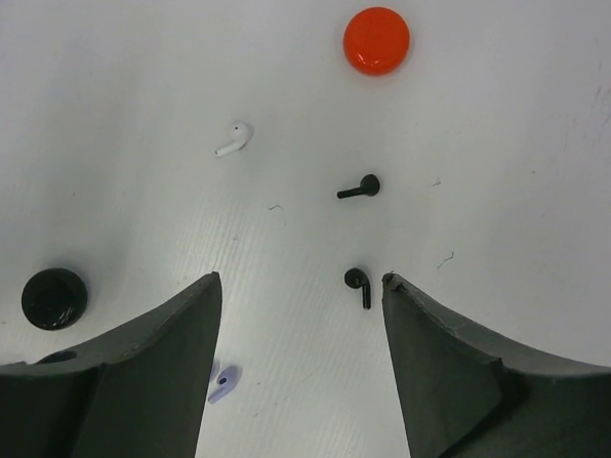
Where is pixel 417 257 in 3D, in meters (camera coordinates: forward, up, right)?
(0.301, -0.022, 0.085)

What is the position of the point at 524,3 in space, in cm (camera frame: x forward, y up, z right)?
(30.2, 17.1, 16.6)

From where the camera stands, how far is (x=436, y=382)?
8.9 cm

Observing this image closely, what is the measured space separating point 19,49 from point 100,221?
0.531 feet

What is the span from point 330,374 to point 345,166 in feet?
0.522

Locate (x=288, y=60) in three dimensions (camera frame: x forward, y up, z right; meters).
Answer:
(0.315, 0.132, -0.013)

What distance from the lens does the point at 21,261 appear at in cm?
32.5

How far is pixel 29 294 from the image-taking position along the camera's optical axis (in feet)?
0.994

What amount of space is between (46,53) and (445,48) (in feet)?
1.059

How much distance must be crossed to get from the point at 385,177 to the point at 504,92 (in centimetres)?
11.0

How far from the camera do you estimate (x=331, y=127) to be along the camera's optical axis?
31.0 cm

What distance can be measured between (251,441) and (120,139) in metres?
0.260

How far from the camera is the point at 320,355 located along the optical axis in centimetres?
30.4

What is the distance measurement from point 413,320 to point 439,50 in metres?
0.266

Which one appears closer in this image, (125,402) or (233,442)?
(125,402)

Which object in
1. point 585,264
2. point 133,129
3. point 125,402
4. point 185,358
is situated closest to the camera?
point 125,402

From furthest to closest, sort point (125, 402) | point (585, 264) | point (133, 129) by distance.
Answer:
point (133, 129), point (585, 264), point (125, 402)

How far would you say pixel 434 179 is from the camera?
30.2 cm

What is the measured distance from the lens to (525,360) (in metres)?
0.070

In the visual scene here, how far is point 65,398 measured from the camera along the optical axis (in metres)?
0.052

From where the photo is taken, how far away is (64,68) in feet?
1.082

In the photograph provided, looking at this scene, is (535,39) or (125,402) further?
(535,39)

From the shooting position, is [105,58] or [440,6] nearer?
[440,6]
